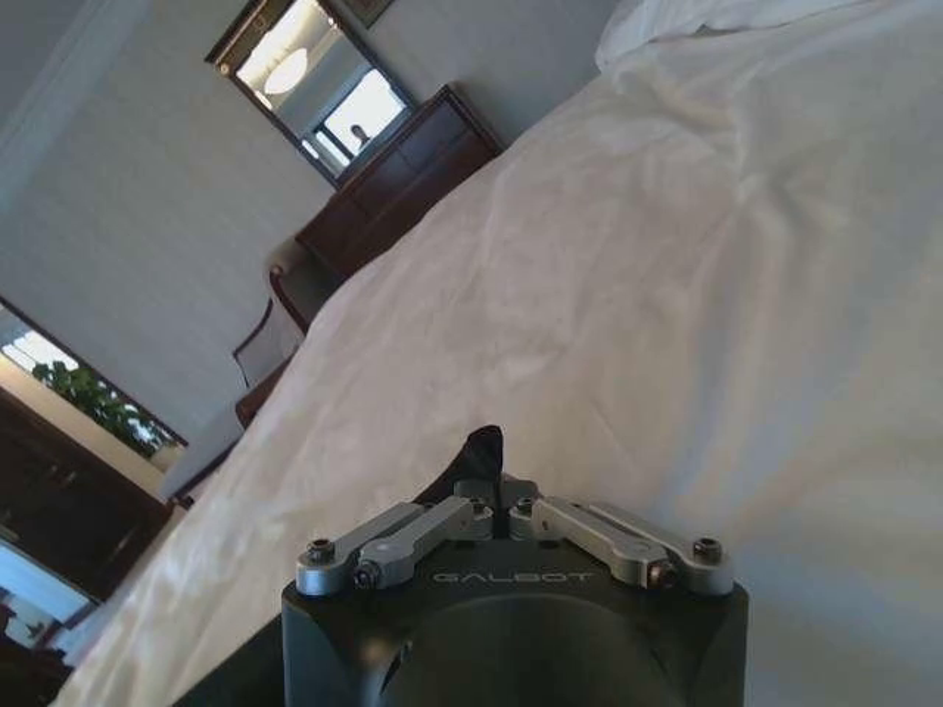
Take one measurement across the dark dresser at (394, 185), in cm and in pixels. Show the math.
Actual size ≈ 115.1 cm
Edges: (314, 255), (475, 116)
Size in pixels = √((475 - 314)² + (255 - 116)²) = 213 px
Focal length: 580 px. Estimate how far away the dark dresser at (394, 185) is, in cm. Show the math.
Depth = focal length · actual size / size in pixels = 580 · 115.1 / 213 = 313.4 cm
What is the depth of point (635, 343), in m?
0.327
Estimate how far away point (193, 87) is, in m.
3.312
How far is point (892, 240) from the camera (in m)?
0.234
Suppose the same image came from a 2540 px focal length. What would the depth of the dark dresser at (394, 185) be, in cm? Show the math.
Depth = focal length · actual size / size in pixels = 2540 · 115.1 / 213 = 1372.6 cm
